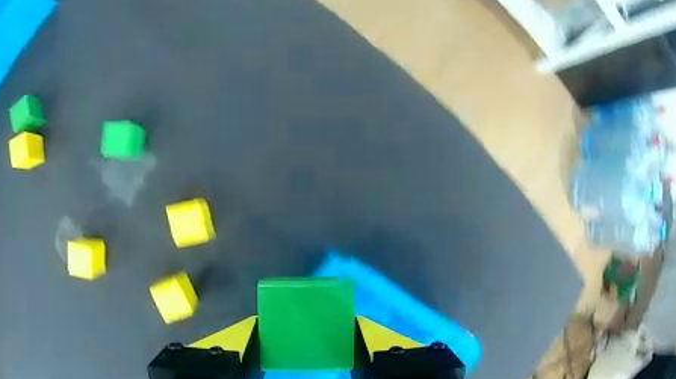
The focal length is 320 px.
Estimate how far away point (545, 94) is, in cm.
109.2
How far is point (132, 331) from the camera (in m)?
0.272
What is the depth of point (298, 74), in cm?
27.9
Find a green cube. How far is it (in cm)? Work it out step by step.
Location: (306, 323)
Edges: (257, 324), (354, 324)
Apparent span = 354 − 257 = 97 px
Actual span ≈ 3.3 cm
Depth = focal length × actual span ÷ apparent span = 320 × 3.3 ÷ 97 = 10.9 cm
